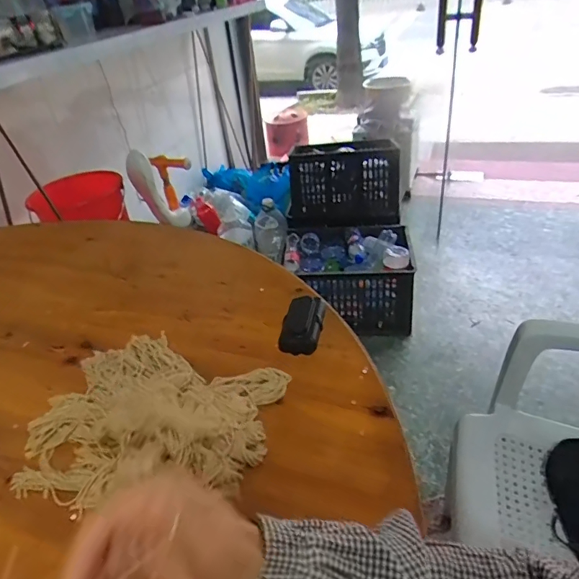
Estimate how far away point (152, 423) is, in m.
0.47
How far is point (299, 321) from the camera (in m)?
0.64
